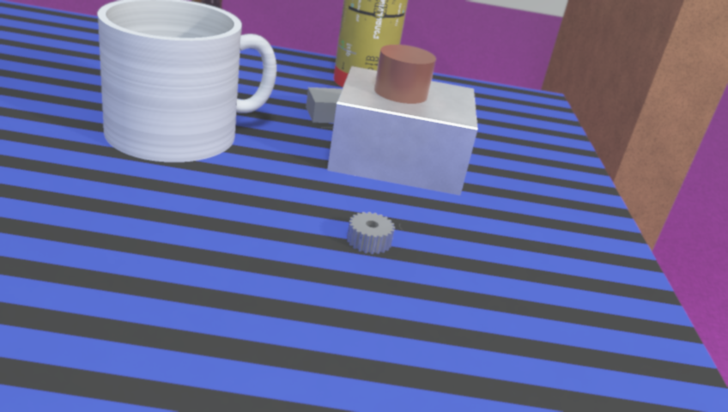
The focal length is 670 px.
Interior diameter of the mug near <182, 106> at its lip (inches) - 3.3 inches
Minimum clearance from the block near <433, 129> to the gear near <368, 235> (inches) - 2.7 inches
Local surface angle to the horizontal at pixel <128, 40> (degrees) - 90°
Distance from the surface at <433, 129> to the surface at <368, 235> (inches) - 4.2 inches
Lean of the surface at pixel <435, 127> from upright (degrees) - 0°
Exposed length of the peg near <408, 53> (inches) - 1.2 inches
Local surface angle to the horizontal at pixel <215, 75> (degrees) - 90°
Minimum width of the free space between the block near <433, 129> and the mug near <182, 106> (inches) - 2.1 inches
